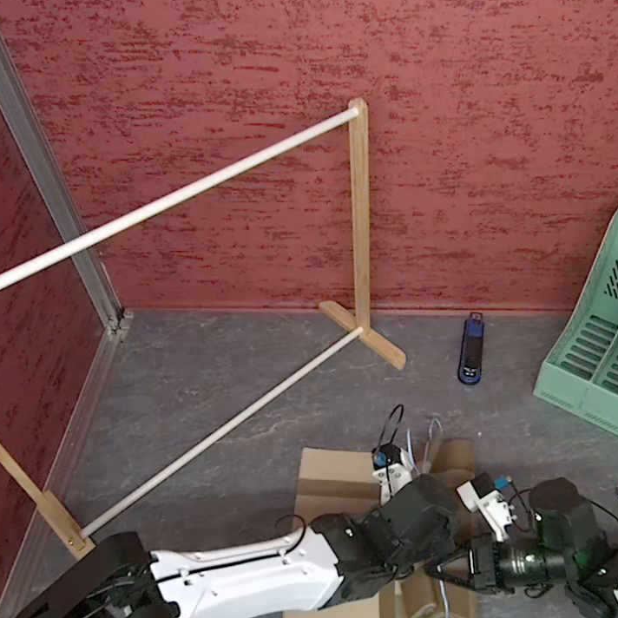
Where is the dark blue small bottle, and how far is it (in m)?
(470, 369), 1.120 m
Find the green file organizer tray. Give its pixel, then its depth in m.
(594, 363), 1.151 m
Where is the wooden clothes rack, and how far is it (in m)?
(76, 537), 0.896 m
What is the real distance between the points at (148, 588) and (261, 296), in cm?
83.4
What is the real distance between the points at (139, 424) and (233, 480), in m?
0.204
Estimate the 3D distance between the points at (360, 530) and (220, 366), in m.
0.591
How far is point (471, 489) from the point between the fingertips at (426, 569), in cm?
11.8
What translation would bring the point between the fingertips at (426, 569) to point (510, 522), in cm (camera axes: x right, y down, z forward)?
10.6, -6.4, -1.5
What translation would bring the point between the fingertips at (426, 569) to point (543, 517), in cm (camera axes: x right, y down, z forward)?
12.3, -9.3, -11.1
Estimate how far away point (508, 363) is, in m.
1.158
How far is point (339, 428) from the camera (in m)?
1.066
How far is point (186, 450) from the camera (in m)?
1.008
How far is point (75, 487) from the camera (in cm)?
100.1
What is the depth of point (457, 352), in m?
1.178
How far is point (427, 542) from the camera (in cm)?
67.0
